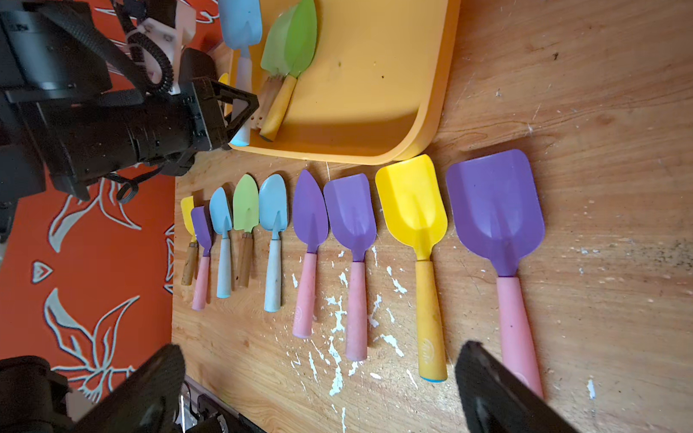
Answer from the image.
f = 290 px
At what distance from the camera does the green shovels @ (x=297, y=37) appear? (in mm) Number only. 424
i need the depth for the spot at pixel (x=630, y=71)
(in mm) Number only. 228
Please tell me whether the spot at pixel (x=557, y=224) or the spot at pixel (x=99, y=257) is farther from the camera. spot at pixel (x=99, y=257)
Which one is deeper in the image, the spot at pixel (x=22, y=118) or the spot at pixel (x=329, y=374)? spot at pixel (x=329, y=374)
how far is it the spot at pixel (x=22, y=118) to the green shovels @ (x=297, y=37)
(in mm) Number only. 343
